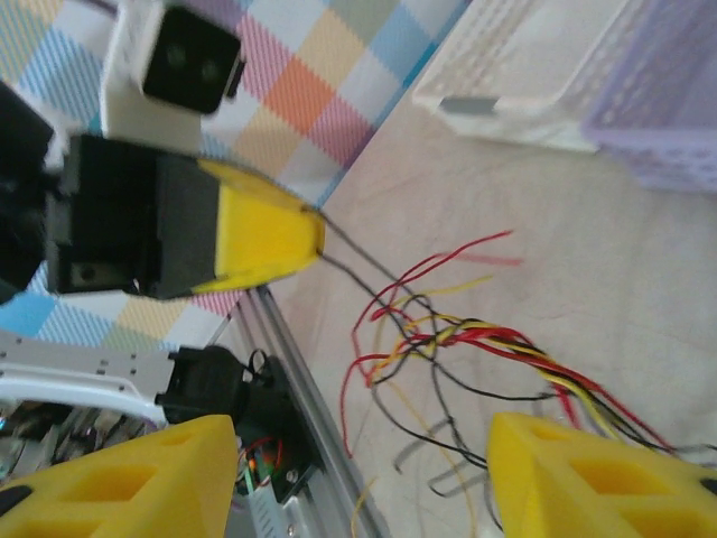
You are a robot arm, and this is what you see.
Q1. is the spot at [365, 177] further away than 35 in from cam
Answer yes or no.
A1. no

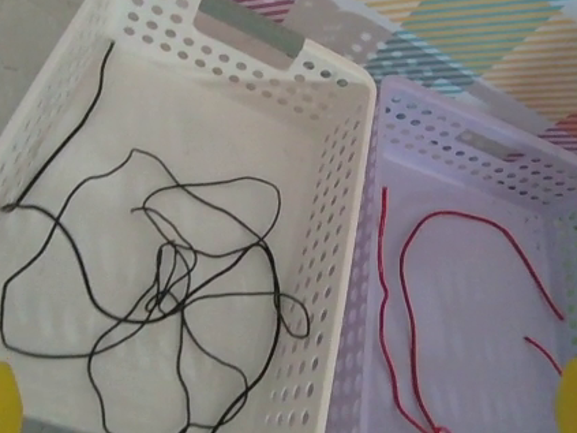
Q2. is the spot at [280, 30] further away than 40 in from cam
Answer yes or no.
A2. no

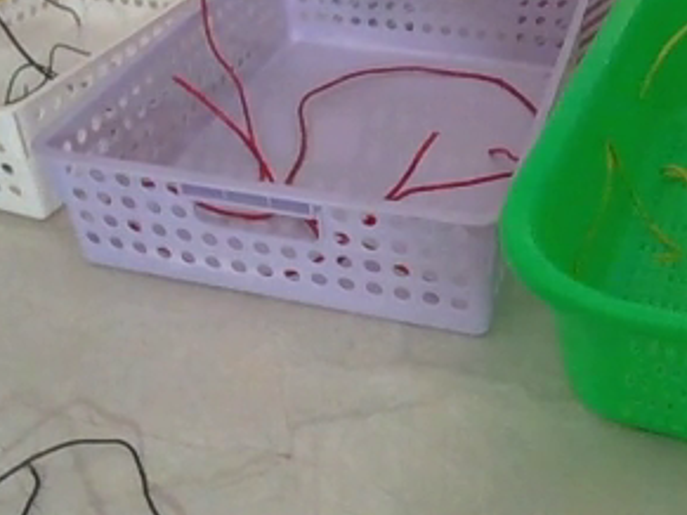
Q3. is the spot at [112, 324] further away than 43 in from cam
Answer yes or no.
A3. no

